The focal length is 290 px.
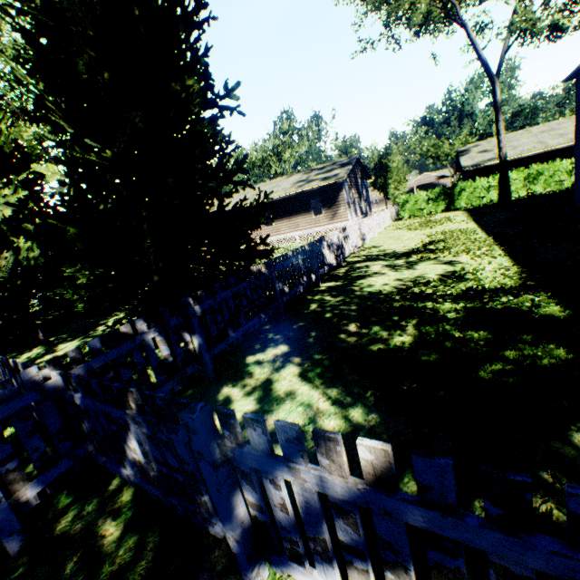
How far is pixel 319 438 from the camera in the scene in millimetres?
1265

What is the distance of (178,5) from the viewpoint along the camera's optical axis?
6.34 m

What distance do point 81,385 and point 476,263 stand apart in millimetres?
8914

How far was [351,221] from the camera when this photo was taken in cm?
2475

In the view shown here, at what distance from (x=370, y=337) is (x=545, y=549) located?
4.24 m

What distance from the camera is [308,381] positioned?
419 cm

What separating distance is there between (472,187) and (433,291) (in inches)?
783

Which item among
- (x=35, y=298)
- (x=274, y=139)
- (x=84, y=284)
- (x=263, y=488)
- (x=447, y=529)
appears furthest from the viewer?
(x=274, y=139)

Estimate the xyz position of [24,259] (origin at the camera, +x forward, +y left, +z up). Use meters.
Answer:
(8.38, 7.68, 0.88)

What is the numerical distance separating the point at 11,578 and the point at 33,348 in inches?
392

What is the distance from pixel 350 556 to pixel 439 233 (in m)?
14.8

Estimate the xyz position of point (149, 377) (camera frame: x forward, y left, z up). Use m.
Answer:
(3.92, 1.91, -1.18)

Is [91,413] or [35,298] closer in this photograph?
[91,413]

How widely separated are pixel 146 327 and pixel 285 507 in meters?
3.14

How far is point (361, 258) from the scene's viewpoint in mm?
12281

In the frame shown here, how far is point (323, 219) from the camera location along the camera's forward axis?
25469mm

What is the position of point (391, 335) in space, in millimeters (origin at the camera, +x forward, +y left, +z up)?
(4965, -1730, -784)

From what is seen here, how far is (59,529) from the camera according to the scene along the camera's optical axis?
8.91 feet

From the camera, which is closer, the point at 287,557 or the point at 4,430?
the point at 287,557

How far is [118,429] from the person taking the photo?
259 cm

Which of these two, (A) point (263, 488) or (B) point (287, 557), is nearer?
(B) point (287, 557)

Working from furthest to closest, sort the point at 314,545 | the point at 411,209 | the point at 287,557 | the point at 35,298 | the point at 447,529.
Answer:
1. the point at 411,209
2. the point at 35,298
3. the point at 287,557
4. the point at 314,545
5. the point at 447,529

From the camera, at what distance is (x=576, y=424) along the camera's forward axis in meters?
2.56
